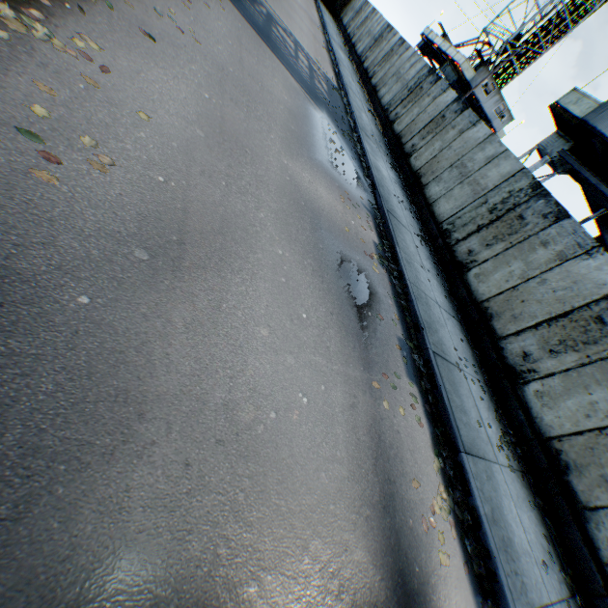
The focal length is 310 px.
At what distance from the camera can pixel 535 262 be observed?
8.12 meters

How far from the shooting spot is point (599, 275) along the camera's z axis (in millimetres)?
6960

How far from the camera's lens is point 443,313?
7965 mm

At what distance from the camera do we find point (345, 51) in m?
25.1

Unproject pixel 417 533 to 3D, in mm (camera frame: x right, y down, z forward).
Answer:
(1300, 2626, 3544)

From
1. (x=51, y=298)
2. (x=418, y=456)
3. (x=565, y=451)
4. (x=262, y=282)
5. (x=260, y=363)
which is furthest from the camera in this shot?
(x=565, y=451)

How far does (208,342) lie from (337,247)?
364 cm

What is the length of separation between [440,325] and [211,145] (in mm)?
6045

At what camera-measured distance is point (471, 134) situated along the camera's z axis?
38.7 ft

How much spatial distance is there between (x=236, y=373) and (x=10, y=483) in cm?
159

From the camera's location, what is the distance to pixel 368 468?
11.5 ft

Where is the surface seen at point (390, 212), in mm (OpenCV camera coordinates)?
(2587, -2732, 9224)

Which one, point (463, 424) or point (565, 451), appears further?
point (565, 451)

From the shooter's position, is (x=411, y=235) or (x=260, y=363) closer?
(x=260, y=363)

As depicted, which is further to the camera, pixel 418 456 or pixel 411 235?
pixel 411 235

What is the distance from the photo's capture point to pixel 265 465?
8.64ft

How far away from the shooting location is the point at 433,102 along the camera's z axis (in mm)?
14486

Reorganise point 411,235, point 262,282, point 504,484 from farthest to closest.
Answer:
point 411,235
point 504,484
point 262,282

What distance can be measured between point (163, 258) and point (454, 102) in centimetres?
1548

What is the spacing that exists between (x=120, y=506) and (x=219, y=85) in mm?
6500

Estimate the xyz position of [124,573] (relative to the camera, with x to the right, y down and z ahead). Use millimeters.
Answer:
(-995, 1499, 1725)

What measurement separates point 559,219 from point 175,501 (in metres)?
10.3

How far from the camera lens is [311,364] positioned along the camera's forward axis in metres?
3.68
